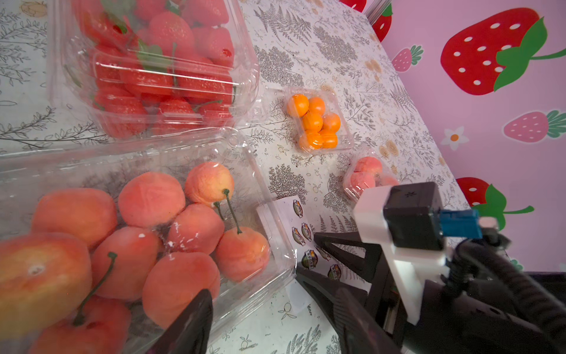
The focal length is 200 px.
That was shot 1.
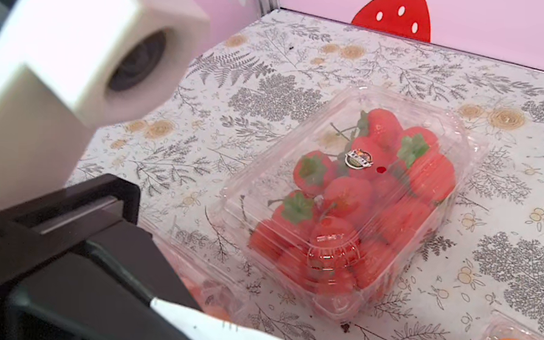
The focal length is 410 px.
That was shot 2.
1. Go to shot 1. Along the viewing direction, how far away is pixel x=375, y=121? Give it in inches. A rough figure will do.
17 inches
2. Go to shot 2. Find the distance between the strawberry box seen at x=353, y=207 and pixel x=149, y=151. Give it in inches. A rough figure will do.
13 inches
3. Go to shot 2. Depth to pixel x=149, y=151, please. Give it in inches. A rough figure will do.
22 inches
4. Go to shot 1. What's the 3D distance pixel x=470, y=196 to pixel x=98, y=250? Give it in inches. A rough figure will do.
31 inches
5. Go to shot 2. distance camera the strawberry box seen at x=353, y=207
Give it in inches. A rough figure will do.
13 inches
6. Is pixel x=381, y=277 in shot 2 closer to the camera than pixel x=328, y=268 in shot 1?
No
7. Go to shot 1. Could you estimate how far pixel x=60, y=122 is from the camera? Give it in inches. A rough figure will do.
7 inches
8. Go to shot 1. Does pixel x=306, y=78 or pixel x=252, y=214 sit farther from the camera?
Pixel x=306, y=78
